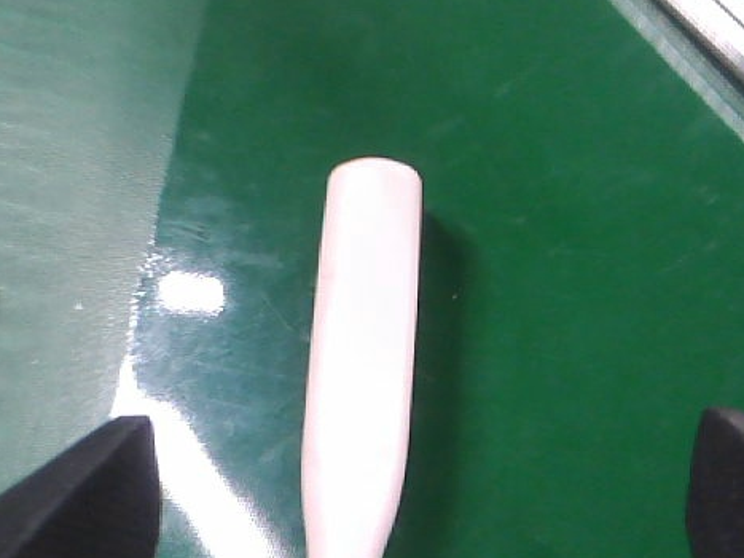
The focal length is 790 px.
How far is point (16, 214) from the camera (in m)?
0.368
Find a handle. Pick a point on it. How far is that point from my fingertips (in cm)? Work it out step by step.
Where the fingertips would meet: pixel (425, 469), depth ~ 12.0 cm
Handle: pixel (368, 273), depth ~ 29.6 cm
Ahead = object depth - fingertip depth = 29.6 - 12.0 = 17.6 cm
Right of the fingertips ~ -2.1 cm
Down from the fingertips ~ -3.0 cm
Total distance = sqrt(ahead**2 + right**2 + down**2) = sqrt(17.6**2 + (-2.1)**2 + (-3.0)**2) = 18.0 cm
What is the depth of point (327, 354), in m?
0.286
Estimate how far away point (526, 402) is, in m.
0.336
